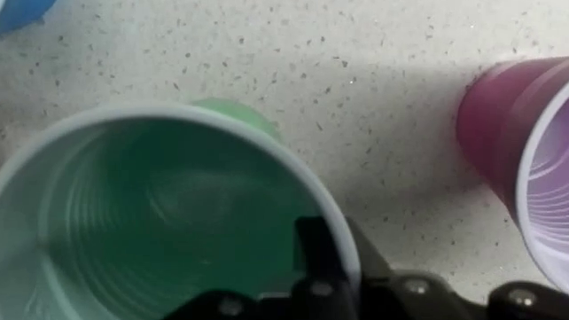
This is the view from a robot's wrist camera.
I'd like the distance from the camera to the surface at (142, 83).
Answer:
About 318 mm
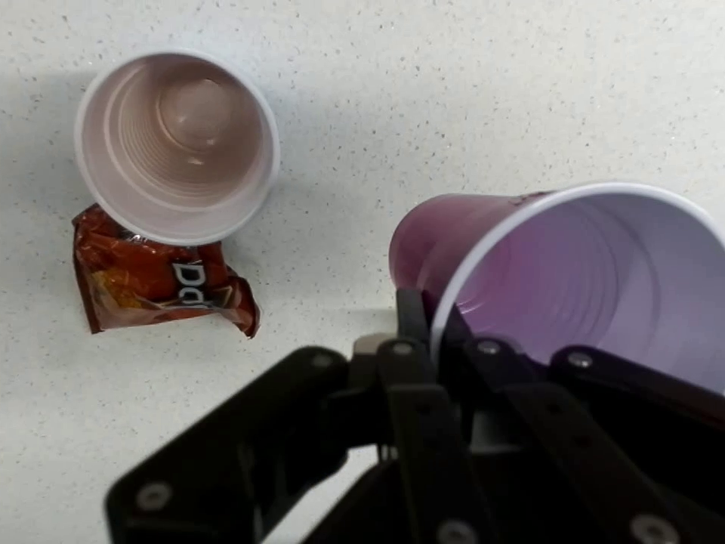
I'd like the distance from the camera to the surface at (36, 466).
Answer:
About 478 mm
